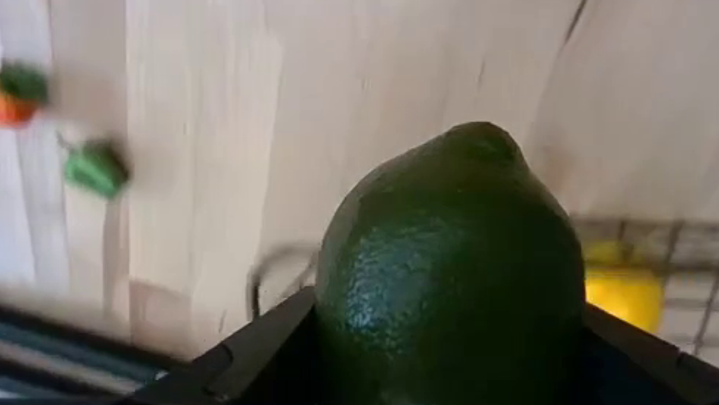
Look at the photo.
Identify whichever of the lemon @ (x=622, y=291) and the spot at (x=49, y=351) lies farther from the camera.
The spot at (x=49, y=351)

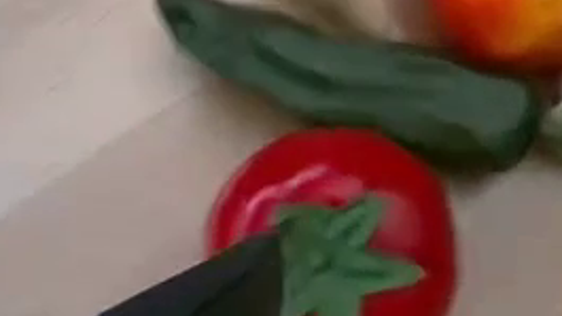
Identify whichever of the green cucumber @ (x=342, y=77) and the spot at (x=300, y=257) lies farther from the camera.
The green cucumber @ (x=342, y=77)

